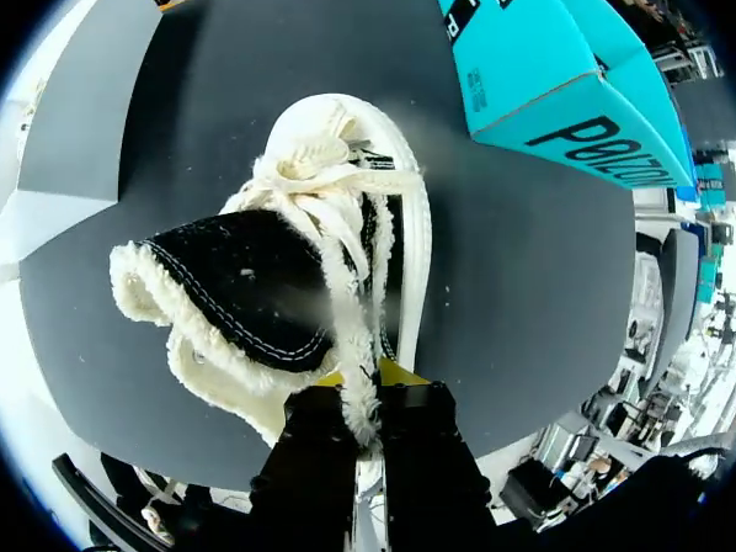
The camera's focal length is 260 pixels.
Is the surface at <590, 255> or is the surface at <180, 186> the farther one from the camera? the surface at <590, 255>
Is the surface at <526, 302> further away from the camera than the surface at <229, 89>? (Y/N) Y
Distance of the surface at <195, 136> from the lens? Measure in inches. 6.8 inches
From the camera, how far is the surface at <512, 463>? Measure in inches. 54.4 inches
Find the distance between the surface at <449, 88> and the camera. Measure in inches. 8.1 inches
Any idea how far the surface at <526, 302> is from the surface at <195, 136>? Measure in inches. 14.9 inches
